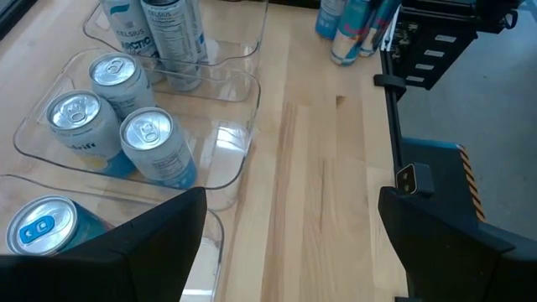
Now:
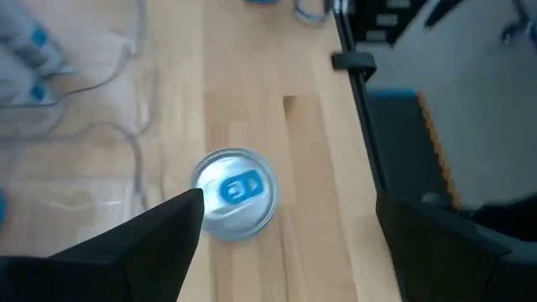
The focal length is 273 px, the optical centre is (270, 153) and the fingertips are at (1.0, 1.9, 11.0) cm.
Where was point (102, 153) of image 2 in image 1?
[218, 108]
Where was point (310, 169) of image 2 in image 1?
[348, 141]
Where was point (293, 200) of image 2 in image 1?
[334, 156]
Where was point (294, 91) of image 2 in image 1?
[344, 93]
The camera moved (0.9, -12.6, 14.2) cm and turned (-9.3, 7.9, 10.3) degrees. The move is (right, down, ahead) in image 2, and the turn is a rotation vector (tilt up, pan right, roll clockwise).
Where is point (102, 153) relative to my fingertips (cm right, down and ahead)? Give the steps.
Match in image 1: (218, 108)
Lens distortion: small
With the camera's turn undone = (218, 108) rotated by (9.3, -7.9, -10.3) degrees = (163, 73)
Disparity in y = 73 − 153 = -80 px
Pixels from centre = 73 − 153 = -80 px
Depth = (focal length × move down − pixels from centre × move ahead) / disparity = (273 × (-12.6) − (-80) × 14.2) / (-80) = (-3439.8 − (-1136)) / (-80) = -2303.8 / (-80) = 28.8 cm
Right of the camera ≈ -17.9 cm
Down from the camera ≈ 0.0 cm
Offset = (right, down, depth) − fingertips = (-17.9, 0.0, 28.8) − (1.0, 1.9, 11.0) = (-18.9, -1.9, 17.8) cm
Between the fingers? no
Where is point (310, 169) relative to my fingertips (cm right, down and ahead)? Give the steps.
Match in image 1: (348, 141)
Lens distortion: small
With the camera's turn undone = (348, 141) rotated by (9.3, -7.9, -10.3) degrees = (303, 87)
Disparity in y = 87 − 169 = -82 px
Pixels from centre = 87 − 153 = -66 px
Depth = (focal length × move down − pixels from centre × move ahead) / disparity = (273 × (-12.6) − (-66) × 14.2) / (-82) = (-3439.8 − (-937.2)) / (-82) = -2502.6 / (-82) = 30.5 cm
Right of the camera = (x − centre x) × depth / focal length = (310 − 270) × 30.5 / 273 = 4.5 cm
Down from the camera = (y − centre y) × depth / focal length = (169 − 153) × 30.5 / 273 = 1.8 cm
Offset = (right, down, depth) − fingertips = (4.5, 1.8, 30.5) − (1.0, 1.9, 11.0) = (3.5, -0.1, 19.5) cm
Between the fingers? no
